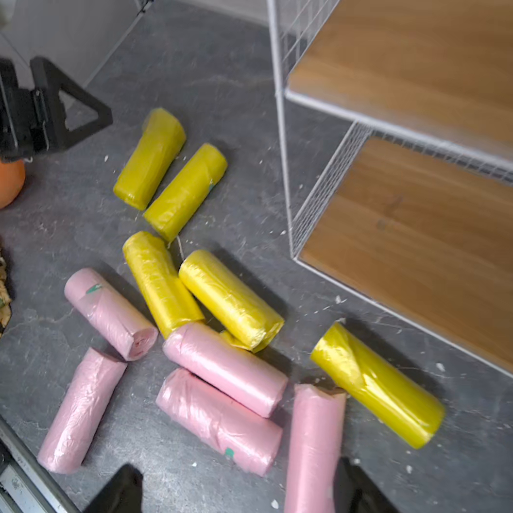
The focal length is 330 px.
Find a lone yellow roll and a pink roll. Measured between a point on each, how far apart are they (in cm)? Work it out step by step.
Lone yellow roll: at (376, 387), depth ≈ 32.0 cm
Pink roll: at (314, 463), depth ≈ 31.6 cm
Offset in the image plane ≈ 9.2 cm
Depth offset = 32.0 - 31.6 = 0.4 cm
Total distance = √(offset in the image plane² + depth offset²) = √(9.2² + 0.4²) = 9.2 cm
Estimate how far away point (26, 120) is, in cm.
27.3
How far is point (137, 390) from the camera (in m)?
0.418
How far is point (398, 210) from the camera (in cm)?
40.4
